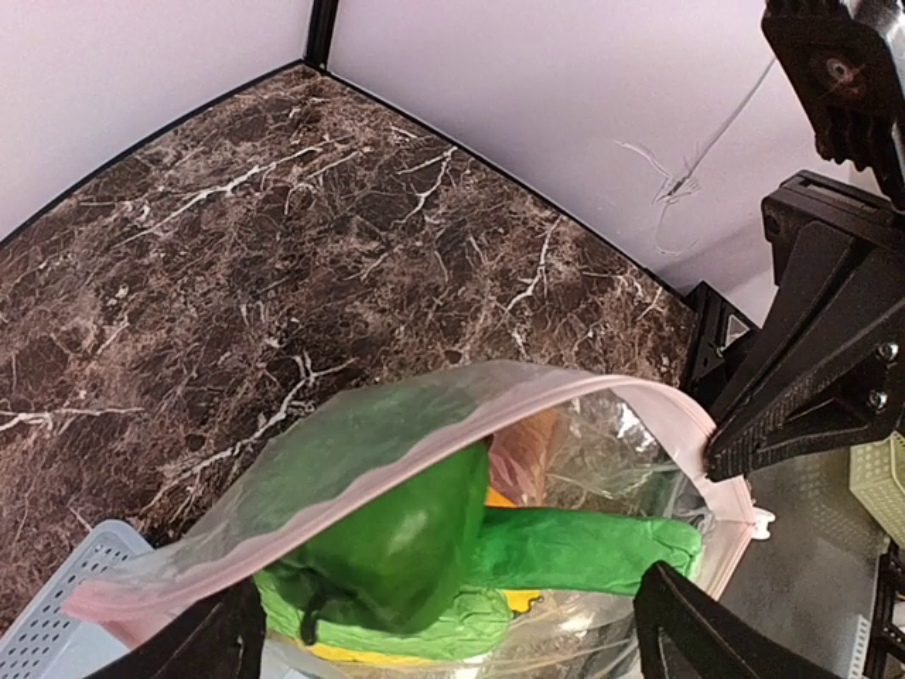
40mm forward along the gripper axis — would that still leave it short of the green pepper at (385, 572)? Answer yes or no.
No
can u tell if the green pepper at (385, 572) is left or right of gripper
Left
